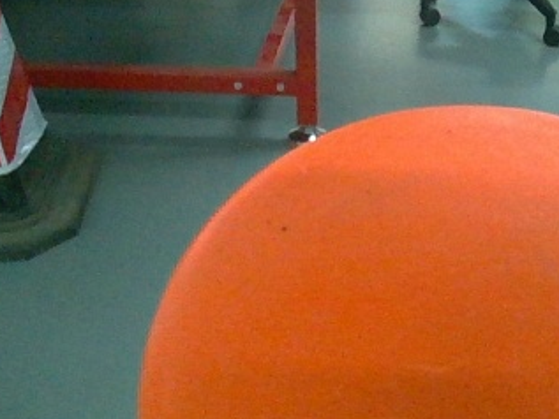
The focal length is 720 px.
point (316,210) camera depth - 74 millimeters
camera depth of the orange rounded dome located at (517,361) - 61 millimeters
lens-to-point (448,372) distance - 62 millimeters
point (300,164)-to-point (4,168) depth gap - 1068 millimeters
lens-to-point (339,337) distance - 65 millimeters
point (401,308) camera depth - 65 millimeters
